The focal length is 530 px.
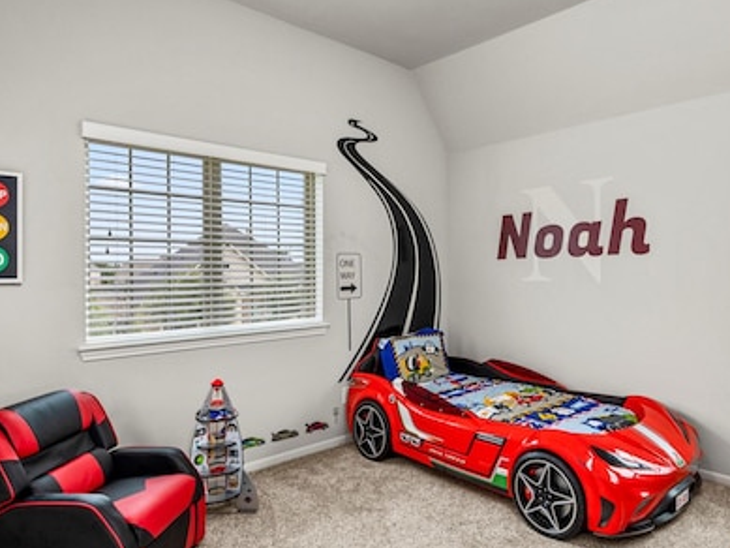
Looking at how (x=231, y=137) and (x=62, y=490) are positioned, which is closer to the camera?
(x=62, y=490)

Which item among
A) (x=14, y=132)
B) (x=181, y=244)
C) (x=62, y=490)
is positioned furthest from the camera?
(x=181, y=244)

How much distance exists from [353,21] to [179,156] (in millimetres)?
1446

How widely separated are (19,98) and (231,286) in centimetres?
142

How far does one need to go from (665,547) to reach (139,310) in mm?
2941

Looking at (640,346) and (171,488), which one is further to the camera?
(640,346)

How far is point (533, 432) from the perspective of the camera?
2644mm

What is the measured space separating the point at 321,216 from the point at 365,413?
1.41 m

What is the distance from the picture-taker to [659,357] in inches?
128

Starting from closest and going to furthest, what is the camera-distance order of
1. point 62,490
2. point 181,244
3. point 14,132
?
point 62,490 → point 14,132 → point 181,244

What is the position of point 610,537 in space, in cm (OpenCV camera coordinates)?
(117, 125, 239)

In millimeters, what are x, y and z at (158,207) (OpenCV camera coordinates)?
(-1150, -378, 3136)

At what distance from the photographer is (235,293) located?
11.3 ft

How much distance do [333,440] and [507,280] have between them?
1819mm

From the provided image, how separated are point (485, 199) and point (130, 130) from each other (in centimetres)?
263

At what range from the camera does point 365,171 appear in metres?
4.03

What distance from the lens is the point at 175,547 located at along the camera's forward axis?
235 cm

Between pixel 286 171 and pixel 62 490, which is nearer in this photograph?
pixel 62 490

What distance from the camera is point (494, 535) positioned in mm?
2533

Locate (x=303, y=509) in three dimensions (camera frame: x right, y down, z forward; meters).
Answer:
(-0.32, 1.28, 2.91)

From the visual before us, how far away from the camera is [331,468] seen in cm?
348

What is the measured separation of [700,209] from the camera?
304cm

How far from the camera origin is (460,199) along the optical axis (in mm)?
4516
